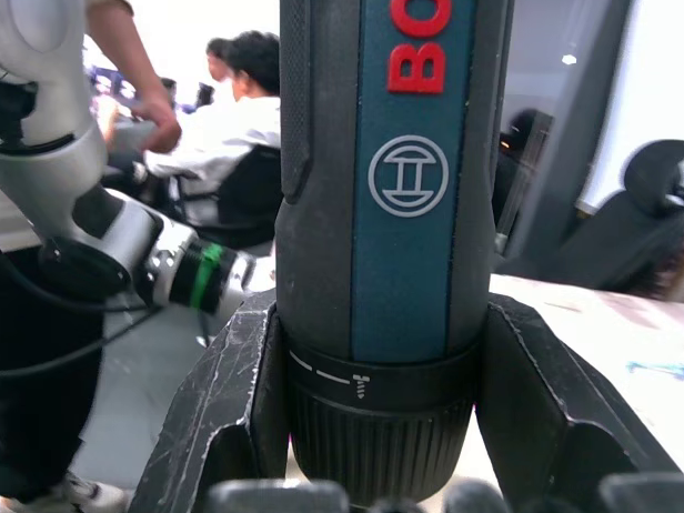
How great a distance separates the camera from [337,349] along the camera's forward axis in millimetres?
72

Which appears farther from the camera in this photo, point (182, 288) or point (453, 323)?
point (182, 288)

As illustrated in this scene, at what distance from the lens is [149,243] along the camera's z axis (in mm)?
318

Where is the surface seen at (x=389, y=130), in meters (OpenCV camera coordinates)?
(0.007, -0.018, 0.062)

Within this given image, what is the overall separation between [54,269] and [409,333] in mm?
316

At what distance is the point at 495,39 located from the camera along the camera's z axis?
0.202 feet

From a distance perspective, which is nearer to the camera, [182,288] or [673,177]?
[182,288]

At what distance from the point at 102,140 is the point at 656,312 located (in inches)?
34.71

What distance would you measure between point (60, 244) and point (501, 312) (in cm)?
31.3

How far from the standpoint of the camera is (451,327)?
2.84 inches

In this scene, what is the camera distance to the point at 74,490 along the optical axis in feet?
3.018

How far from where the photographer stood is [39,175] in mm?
264

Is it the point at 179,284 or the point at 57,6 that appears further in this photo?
the point at 179,284

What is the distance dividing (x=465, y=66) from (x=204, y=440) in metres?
0.062

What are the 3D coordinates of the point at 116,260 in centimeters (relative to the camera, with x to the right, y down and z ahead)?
(-15.8, 0.3, 30.2)

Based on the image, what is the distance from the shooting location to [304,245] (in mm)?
70

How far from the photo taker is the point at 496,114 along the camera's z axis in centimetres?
6.6

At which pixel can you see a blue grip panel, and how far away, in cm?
(405, 177), 6.4 cm
